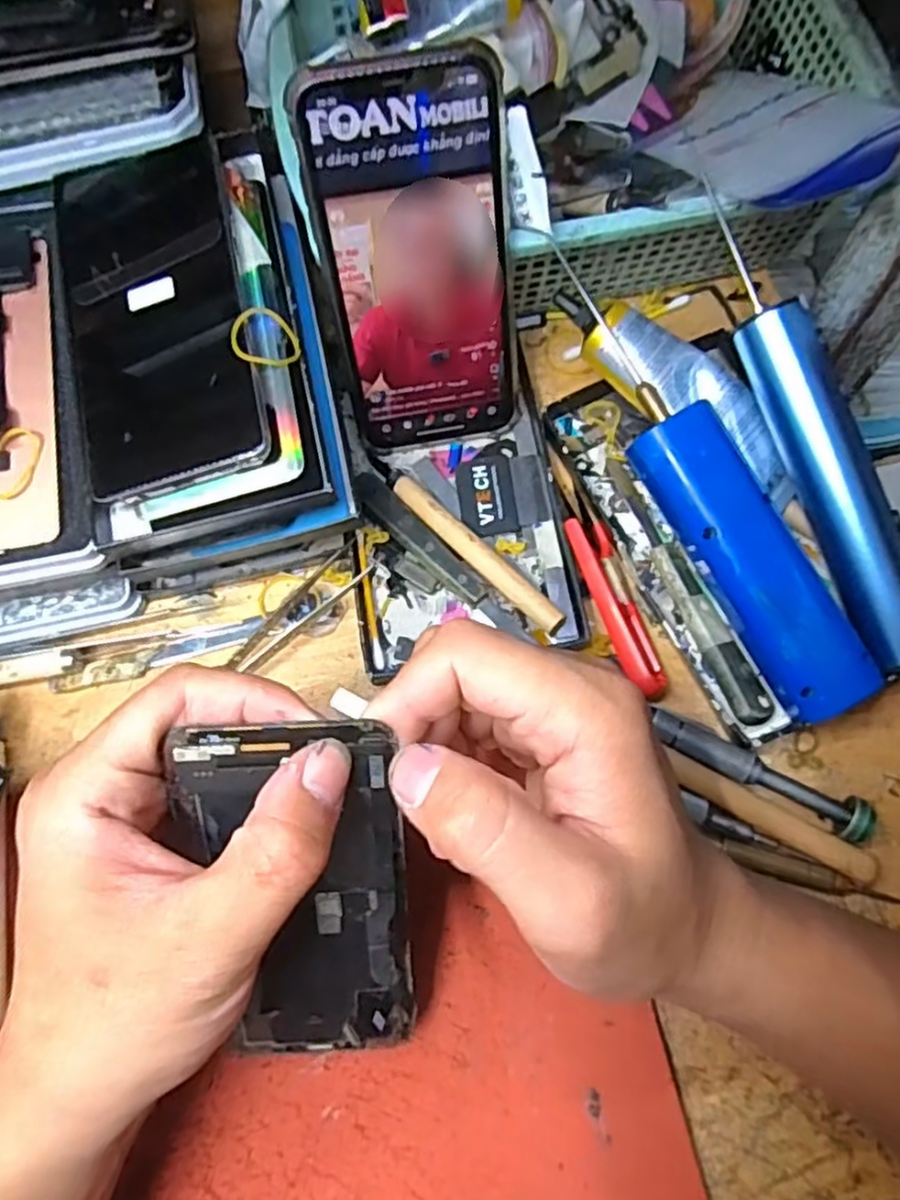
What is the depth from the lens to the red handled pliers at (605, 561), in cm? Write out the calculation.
Opposite edges: (549, 444), (654, 700)
Actual size parallel to the image plane ≈ 12.3 cm
Size in the image = √((654 - 549)² + (700 - 444)²) = 277 px
Focal length ≈ 720 px
Distance from the camera = focal length · actual size / size in the image = 720 · 12.3 / 277 = 32.0 cm
